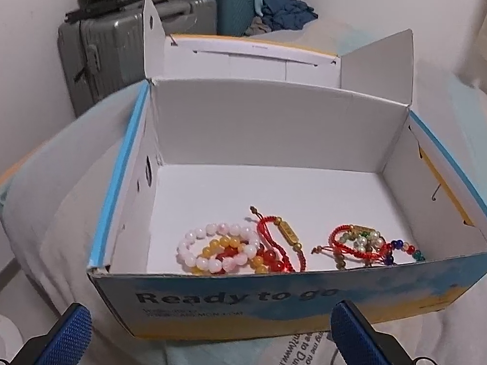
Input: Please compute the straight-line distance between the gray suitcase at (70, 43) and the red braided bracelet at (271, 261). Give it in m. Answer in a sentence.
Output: My estimate is 0.760 m.
